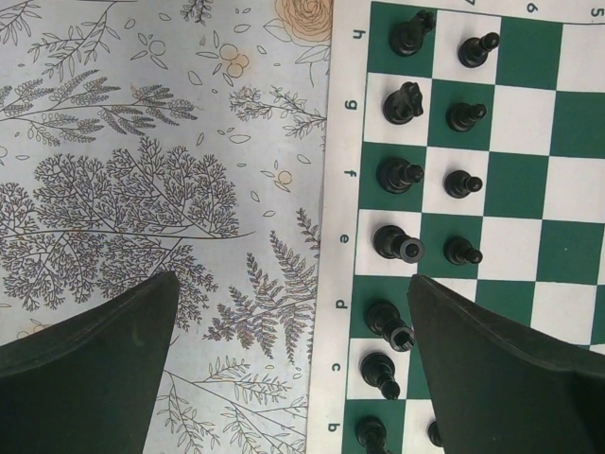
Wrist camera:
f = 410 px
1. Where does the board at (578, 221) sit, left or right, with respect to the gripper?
Hmm, right.
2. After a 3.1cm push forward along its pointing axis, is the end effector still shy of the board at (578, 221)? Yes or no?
yes
